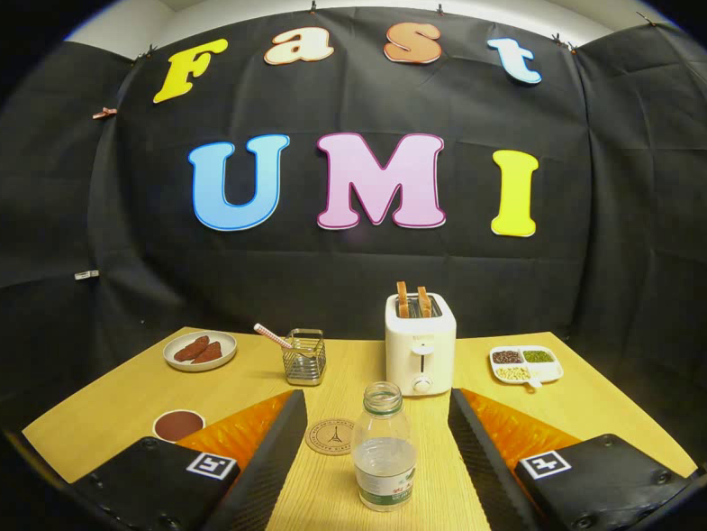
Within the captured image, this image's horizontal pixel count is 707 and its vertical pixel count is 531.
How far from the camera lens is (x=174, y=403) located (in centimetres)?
42.0

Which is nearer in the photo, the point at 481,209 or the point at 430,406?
the point at 430,406

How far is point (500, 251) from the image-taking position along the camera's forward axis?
74.9 cm

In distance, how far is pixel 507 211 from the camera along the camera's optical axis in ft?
2.395

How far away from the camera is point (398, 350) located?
0.458 m

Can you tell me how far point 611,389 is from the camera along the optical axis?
35.3 centimetres

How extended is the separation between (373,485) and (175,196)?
0.961 m

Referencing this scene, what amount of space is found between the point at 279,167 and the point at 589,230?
3.186 feet

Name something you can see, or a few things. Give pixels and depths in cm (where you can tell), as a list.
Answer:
- wire basket (304, 357)
- small cup (177, 425): 28.3 cm
- clear uncapped bottle (384, 449)
- white toaster (420, 343): 44.7 cm
- round cork coaster (330, 435): 36.3 cm

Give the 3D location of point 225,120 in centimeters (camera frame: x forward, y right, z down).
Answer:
(73.8, -40.2, -50.6)

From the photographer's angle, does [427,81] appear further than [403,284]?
Yes

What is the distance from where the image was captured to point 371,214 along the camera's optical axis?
29.77 inches

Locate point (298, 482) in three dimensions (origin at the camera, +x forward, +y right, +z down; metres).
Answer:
(0.266, -0.080, 0.307)

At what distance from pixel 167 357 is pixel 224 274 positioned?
0.338m

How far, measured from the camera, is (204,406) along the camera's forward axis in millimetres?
432

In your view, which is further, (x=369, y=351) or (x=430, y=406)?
(x=369, y=351)

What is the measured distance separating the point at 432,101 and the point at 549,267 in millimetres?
658

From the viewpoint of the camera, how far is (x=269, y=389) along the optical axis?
51.2cm
